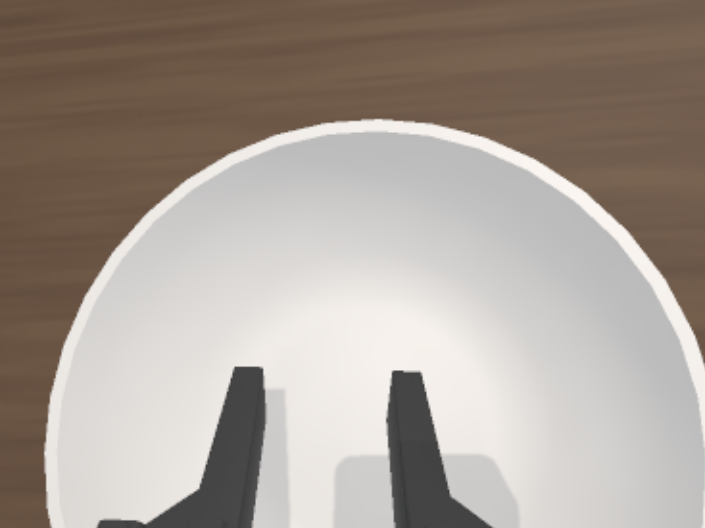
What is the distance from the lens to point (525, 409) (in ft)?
0.49

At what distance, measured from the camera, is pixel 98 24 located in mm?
199

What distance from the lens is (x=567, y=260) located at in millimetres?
138

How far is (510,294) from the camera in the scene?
0.492ft

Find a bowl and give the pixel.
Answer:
(358,298)

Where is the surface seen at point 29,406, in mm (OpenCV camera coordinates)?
(-94, 42, 167)

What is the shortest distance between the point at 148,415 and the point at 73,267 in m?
0.06

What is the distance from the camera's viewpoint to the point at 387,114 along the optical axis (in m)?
0.18

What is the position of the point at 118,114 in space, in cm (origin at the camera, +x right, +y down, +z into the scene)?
(-7.5, -4.8, 18.9)

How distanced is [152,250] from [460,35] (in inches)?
4.39

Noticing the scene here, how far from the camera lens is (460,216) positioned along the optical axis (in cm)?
14.9

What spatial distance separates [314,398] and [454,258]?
52 mm

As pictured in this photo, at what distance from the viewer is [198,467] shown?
150mm

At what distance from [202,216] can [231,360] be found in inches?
1.59

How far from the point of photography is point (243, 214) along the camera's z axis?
0.494 ft
